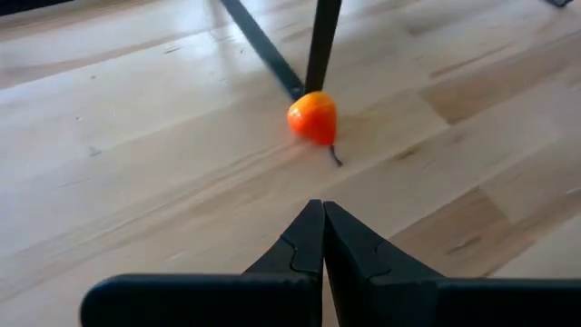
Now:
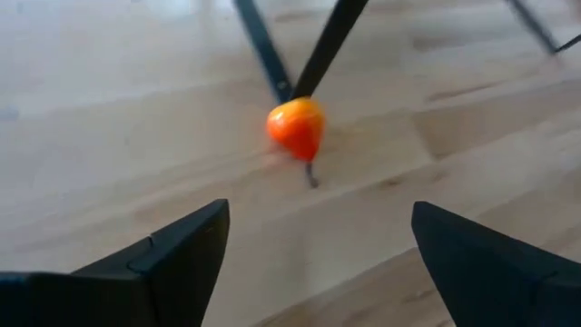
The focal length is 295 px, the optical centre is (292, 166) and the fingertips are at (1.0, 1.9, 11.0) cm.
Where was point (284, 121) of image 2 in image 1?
[301, 114]
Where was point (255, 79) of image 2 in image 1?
[273, 91]
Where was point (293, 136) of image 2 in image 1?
[311, 125]
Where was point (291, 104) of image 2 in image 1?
[304, 99]
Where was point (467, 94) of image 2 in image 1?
[471, 62]
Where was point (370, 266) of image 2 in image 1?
[405, 226]
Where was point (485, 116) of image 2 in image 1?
[495, 78]
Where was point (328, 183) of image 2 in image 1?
[351, 162]
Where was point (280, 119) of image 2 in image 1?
[297, 113]
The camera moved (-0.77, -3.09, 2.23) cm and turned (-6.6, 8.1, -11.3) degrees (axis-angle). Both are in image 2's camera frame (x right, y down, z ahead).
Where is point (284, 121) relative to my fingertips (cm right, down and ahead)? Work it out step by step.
Match in image 1: (301, 114)
Lens distortion: small
Without the rotation = (301, 114) rotated by (6.6, -8.1, 11.3) degrees = (273, 77)
Disparity in y = 77 − 121 = -44 px
Pixels from centre = 77 − 166 = -89 px
Depth = (focal length × move down − pixels from centre × move ahead) ÷ disparity = (295 × (-3.09) − (-89) × 2.23) ÷ (-44) = (-911.55 − (-198.47)) ÷ (-44) = -713.08 ÷ (-44) = 16.2 cm
Right of the camera = (x − centre x) × depth ÷ focal length = (284 − 292) × 16.2 ÷ 295 = -0.4 cm
Down from the camera = (y − centre y) × depth ÷ focal length = (121 − 166) × 16.2 ÷ 295 = -2.5 cm
Offset = (right, down, depth) − fingertips = (-0.4, -2.5, 16.2) − (1.0, 1.9, 11.0) = (-1.4, -4.4, 5.2) cm
Between the fingers? no
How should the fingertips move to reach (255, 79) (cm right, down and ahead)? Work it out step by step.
Match in image 1: (273, 91)
Lens distortion: small
Without the rotation = (273, 91) rotated by (6.6, -8.1, 11.3) degrees = (249, 46)
Disparity in y = 46 − 79 = -33 px
Pixels from centre = 46 − 166 = -120 px
Depth = (focal length × move down − pixels from centre × move ahead) ÷ disparity = (295 × (-3.09) − (-120) × 2.23) ÷ (-33) = (-911.55 − (-267.6)) ÷ (-33) = -643.95 ÷ (-33) = 19.5 cm
Right of the camera = (x − centre x) × depth ÷ focal length = (255 − 292) × 19.5 ÷ 295 = -2.4 cm
Down from the camera = (y − centre y) × depth ÷ focal length = (79 − 166) × 19.5 ÷ 295 = -5.8 cm
Offset = (right, down, depth) − fingertips = (-2.4, -5.8, 19.5) − (1.0, 1.9, 11.0) = (-3.4, -7.7, 8.5) cm
Between the fingers? no
